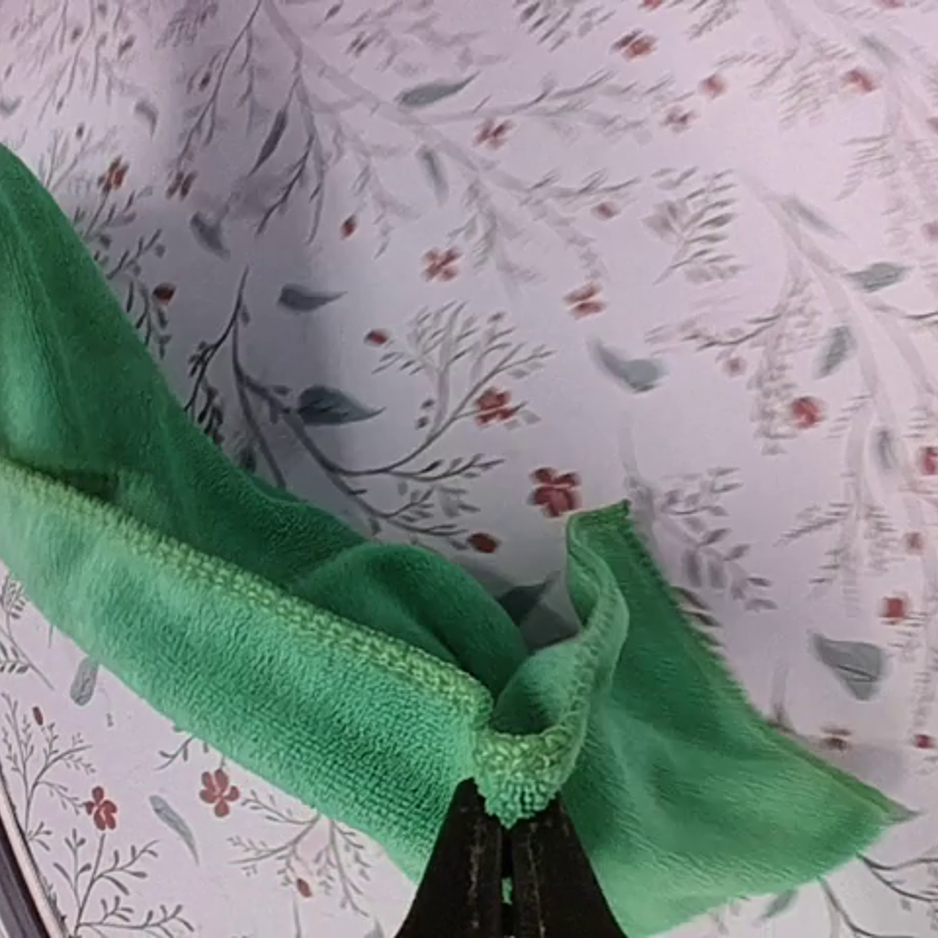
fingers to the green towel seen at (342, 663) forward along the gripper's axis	2.4 cm
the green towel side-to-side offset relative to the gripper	left 2.9 cm
